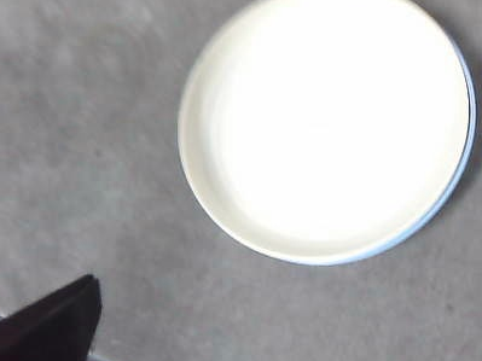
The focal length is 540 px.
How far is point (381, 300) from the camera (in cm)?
35.6
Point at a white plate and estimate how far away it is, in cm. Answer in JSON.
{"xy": [326, 124], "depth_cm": 40.2}
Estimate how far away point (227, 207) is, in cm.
39.5
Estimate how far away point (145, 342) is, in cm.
40.5
